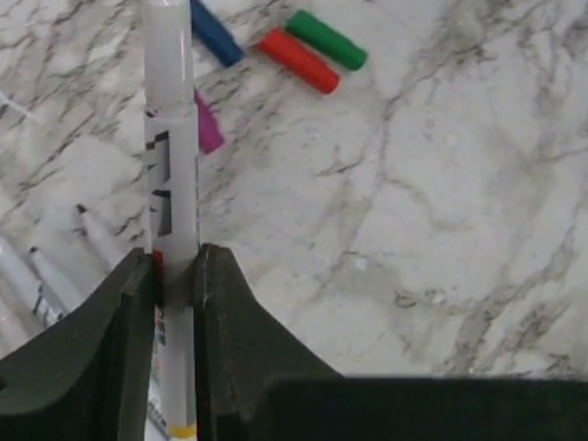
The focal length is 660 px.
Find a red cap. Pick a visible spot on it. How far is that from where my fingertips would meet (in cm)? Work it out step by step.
Where the fingertips would meet: pixel (175, 262), depth ≈ 14.9 cm
Red cap: pixel (281, 46), depth ≈ 29.5 cm
Forward = object depth - fingertip depth = 29.5 - 14.9 = 14.6 cm
Right of the fingertips ≈ 4.0 cm
Down from the fingertips ≈ -7.8 cm
Distance = sqrt(forward^2 + right^2 + down^2) = sqrt(14.6^2 + 4.0^2 + (-7.8)^2) = 17.0 cm
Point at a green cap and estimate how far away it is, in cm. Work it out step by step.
Position in the image: (320, 36)
Opposite edges: (291, 17), (361, 63)
Span in the image = sqrt((361 - 291)^2 + (63 - 17)^2) = 84 px
Actual span ≈ 4.0 cm
Distance from the camera = focal length * actual span / span in the image = 660 * 4.0 / 84 = 31.4 cm
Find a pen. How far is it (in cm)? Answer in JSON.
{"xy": [165, 4], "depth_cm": 10.9}
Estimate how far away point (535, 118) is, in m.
0.351
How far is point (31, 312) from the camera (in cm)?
25.4
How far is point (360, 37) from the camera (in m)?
0.321
